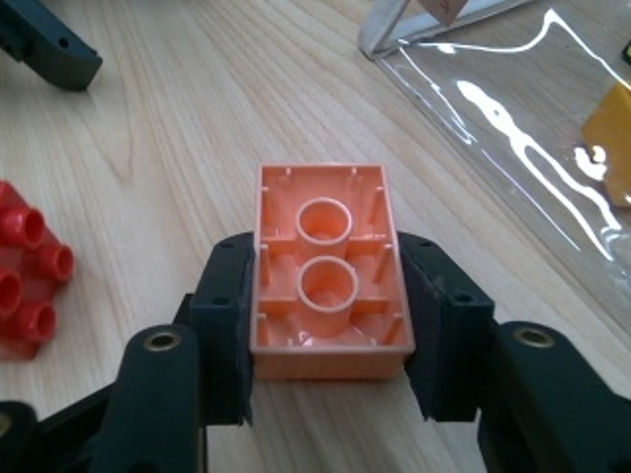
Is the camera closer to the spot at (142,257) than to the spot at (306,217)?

no

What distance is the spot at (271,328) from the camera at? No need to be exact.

about 8 cm

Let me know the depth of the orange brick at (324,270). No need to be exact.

about 8 cm

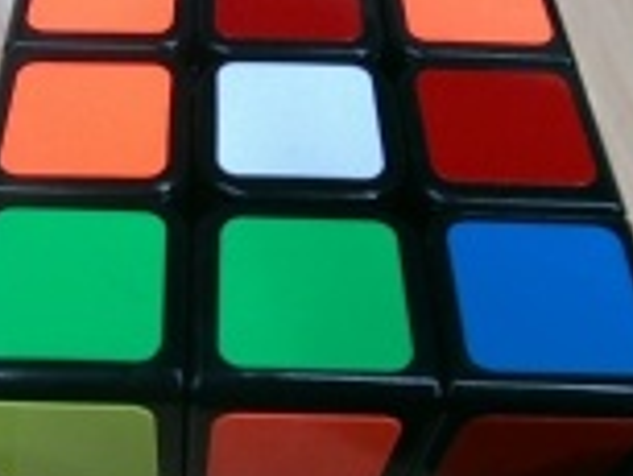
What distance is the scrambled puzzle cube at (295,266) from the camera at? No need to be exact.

about 7 cm

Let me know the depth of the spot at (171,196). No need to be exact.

about 8 cm

